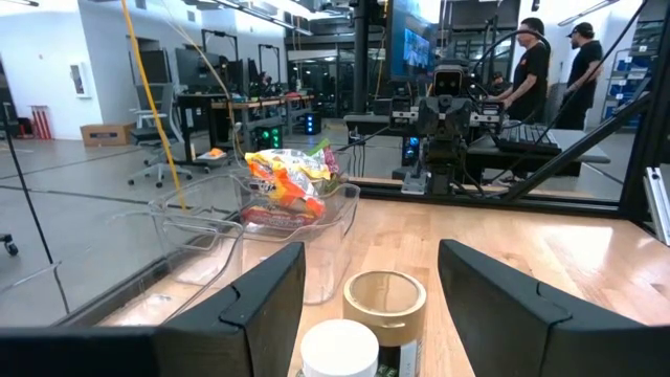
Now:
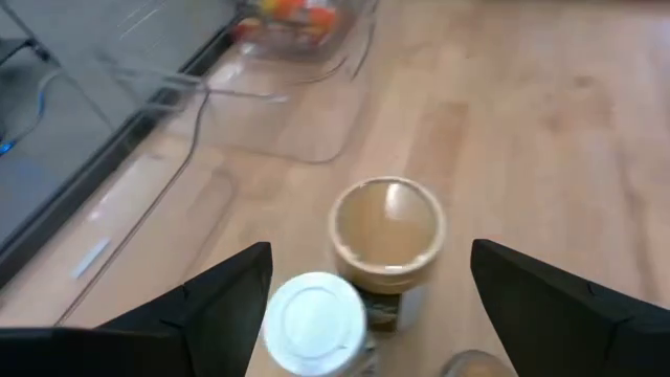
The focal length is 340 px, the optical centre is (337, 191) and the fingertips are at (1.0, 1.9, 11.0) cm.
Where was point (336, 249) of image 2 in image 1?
[351, 305]
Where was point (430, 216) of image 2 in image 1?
[415, 287]
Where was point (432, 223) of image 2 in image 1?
[416, 292]
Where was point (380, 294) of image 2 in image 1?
[386, 347]
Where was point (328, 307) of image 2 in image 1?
[350, 336]
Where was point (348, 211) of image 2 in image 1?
[357, 285]
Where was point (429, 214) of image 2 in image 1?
[414, 286]
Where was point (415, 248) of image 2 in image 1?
[406, 306]
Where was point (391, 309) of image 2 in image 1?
[392, 371]
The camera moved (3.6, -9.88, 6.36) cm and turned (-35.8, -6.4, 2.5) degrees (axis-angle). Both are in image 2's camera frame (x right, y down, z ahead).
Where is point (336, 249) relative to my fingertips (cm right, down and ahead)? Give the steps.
Same point in image 1: (351, 305)
Lens distortion: small
Without the rotation = (351, 305) rotated by (35.8, 6.4, -2.5) degrees = (391, 84)
Shift in y = 84 - 249 = -165 px
Pixels from centre = 84 - 191 = -107 px
Depth = (focal length × move down - pixels from centre × move ahead) / shift = (340 × (-9.88) - (-107) × 6.36) / (-165) = (-3359.2 - (-680.52)) / (-165) = -2678.68 / (-165) = 16.2 cm
Right of the camera = (x - centre x) × depth / focal length = (336 - 337) × 16.2 / 340 = 0.0 cm
Down from the camera = (y - centre y) × depth / focal length = (249 - 191) × 16.2 / 340 = 2.8 cm
Offset = (right, down, depth) - fingertips = (0.0, 2.8, 16.2) - (1.0, 1.9, 11.0) = (-1.0, 0.9, 5.2) cm
If I closed now, would that point be between the fingertips? no
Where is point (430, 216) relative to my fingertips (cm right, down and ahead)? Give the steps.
Same point in image 1: (415, 287)
Lens distortion: small
Without the rotation = (415, 287) rotated by (35.8, 6.4, -2.5) degrees = (460, 62)
Shift in y = 62 - 216 = -154 px
Pixels from centre = 62 - 191 = -129 px
Depth = (focal length × move down - pixels from centre × move ahead) / shift = (340 × (-9.88) - (-129) × 6.36) / (-154) = (-3359.2 - (-820.44)) / (-154) = -2538.76 / (-154) = 16.5 cm
Right of the camera = (x - centre x) × depth / focal length = (430 - 337) × 16.5 / 340 = 4.5 cm
Down from the camera = (y - centre y) × depth / focal length = (216 - 191) × 16.5 / 340 = 1.2 cm
Offset = (right, down, depth) - fingertips = (4.5, 1.2, 16.5) - (1.0, 1.9, 11.0) = (3.5, -0.7, 5.5) cm
If I closed now, would that point be between the fingertips? no
